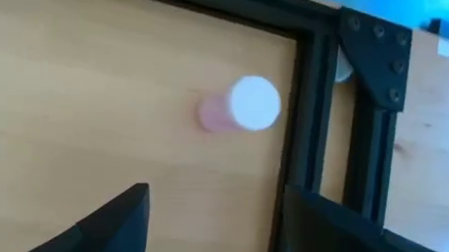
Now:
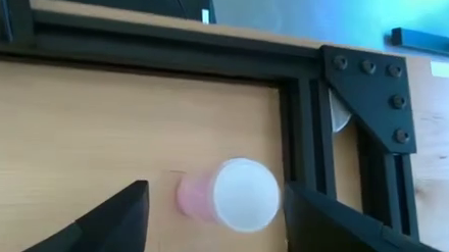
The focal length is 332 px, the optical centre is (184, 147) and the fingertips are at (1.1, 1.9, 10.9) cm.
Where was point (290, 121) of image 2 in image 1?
[301, 68]
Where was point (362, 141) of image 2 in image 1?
[359, 94]
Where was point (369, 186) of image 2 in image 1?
[357, 134]
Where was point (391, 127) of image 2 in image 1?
[385, 85]
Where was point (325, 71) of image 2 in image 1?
[338, 29]
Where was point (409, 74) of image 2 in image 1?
[413, 45]
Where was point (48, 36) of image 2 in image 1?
out of view
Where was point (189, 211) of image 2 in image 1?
[206, 126]
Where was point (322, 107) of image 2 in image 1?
[330, 60]
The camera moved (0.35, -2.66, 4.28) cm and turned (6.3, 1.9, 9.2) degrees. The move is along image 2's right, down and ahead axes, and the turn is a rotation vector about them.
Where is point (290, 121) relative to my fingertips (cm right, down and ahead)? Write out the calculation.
Match in image 1: (301, 68)
Lens distortion: small
Without the rotation = (301, 68) rotated by (-6.3, -1.9, -9.2) degrees = (276, 90)
Parallax in y = 90 - 121 = -31 px
Pixels from centre = 90 - 147 = -57 px
Depth = (focal length · move down - pixels from centre · move ahead) / parallax = (332 · (-2.66) - (-57) · 4.28) / (-31) = (-883.12 - (-243.96)) / (-31) = -639.16 / (-31) = 20.6 cm
Right of the camera = (x - centre x) · depth / focal length = (290 - 184) · 20.6 / 332 = 6.6 cm
Down from the camera = (y - centre y) · depth / focal length = (121 - 147) · 20.6 / 332 = -1.6 cm
From the fingertips = (right, down, depth) - fingertips = (6.6, -1.6, 20.6) - (1.1, 1.9, 10.9) = (5.5, -3.5, 9.7) cm
Between the fingers? no
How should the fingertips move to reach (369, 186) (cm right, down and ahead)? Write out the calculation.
Match in image 1: (357, 134)
Lens distortion: small
Without the rotation = (357, 134) rotated by (-6.3, -1.9, -9.2) degrees = (342, 144)
Parallax in y = 144 - 186 = -42 px
Pixels from centre = 144 - 147 = -3 px
Depth = (focal length · move down - pixels from centre · move ahead) / parallax = (332 · (-2.66) - (-3) · 4.28) / (-42) = (-883.12 - (-12.84)) / (-42) = -870.28 / (-42) = 20.7 cm
Right of the camera ≈ 11.7 cm
Down from the camera ≈ 2.5 cm
From the fingertips = (right, down, depth) - fingertips = (11.7, 2.5, 20.7) - (1.1, 1.9, 10.9) = (10.6, 0.6, 9.8) cm
Between the fingers? no
